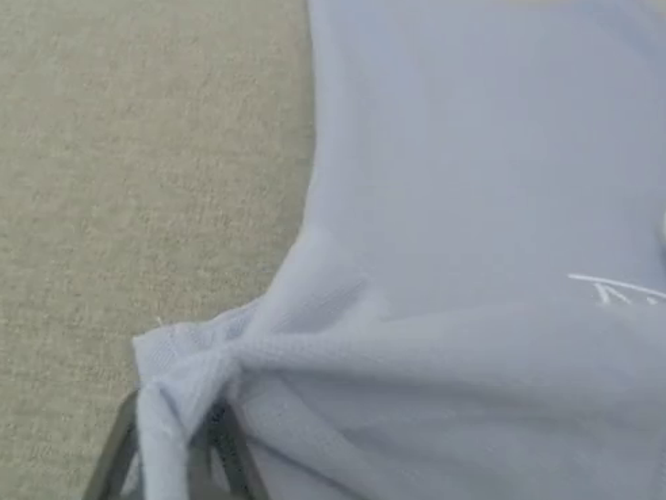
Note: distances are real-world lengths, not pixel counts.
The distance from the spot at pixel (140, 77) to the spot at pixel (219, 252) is 10.7cm.
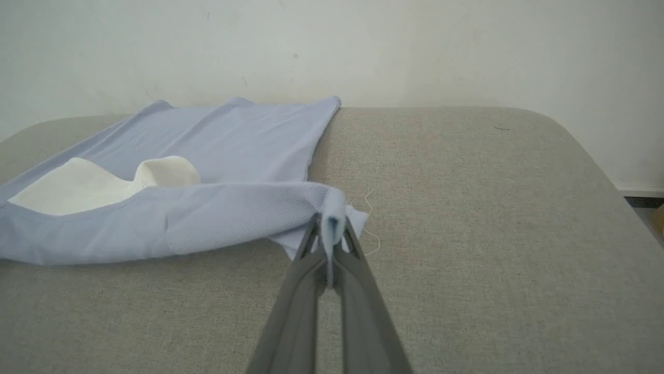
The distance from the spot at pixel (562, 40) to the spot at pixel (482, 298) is 48.4cm.
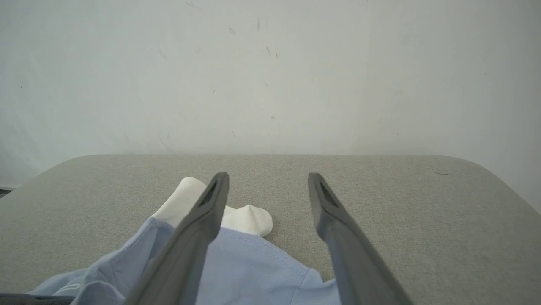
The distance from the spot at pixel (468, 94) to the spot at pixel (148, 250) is 64.8cm.
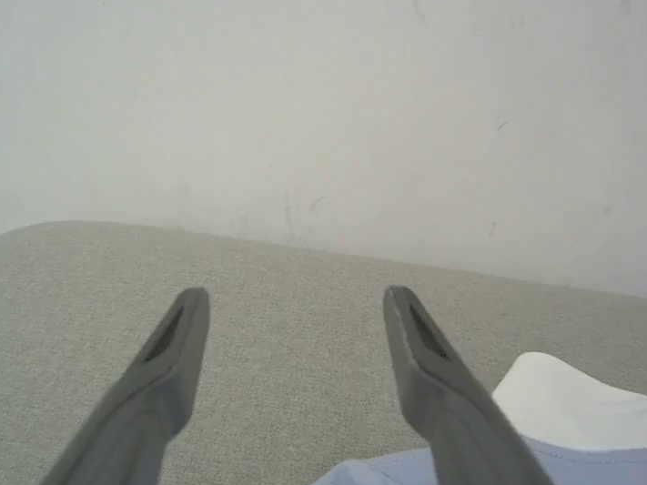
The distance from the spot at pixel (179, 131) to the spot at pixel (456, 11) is 34.7cm.
